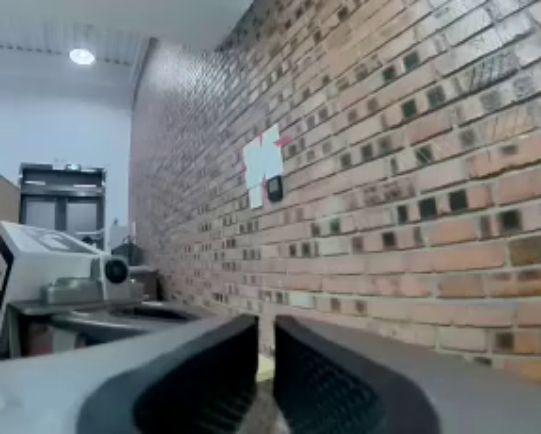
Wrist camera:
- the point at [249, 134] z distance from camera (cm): 129.0
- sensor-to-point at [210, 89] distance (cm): 170.4
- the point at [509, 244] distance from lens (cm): 47.3
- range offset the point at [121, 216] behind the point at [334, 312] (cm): 404.5
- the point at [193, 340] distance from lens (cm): 8.7
